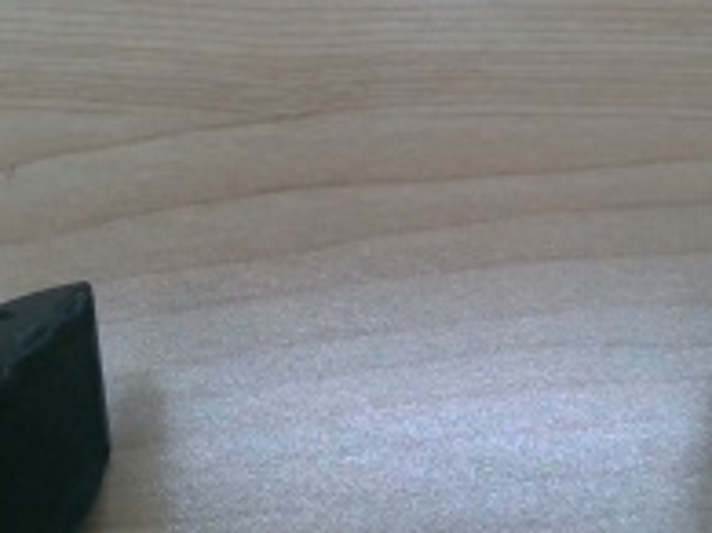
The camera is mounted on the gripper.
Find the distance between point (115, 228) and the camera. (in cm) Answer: 12.4 cm
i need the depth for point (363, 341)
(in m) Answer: 0.113 m
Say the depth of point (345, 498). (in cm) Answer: 10.2 cm
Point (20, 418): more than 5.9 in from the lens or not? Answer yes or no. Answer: No
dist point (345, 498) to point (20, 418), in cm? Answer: 4.3 cm
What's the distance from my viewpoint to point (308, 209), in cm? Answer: 12.4 cm
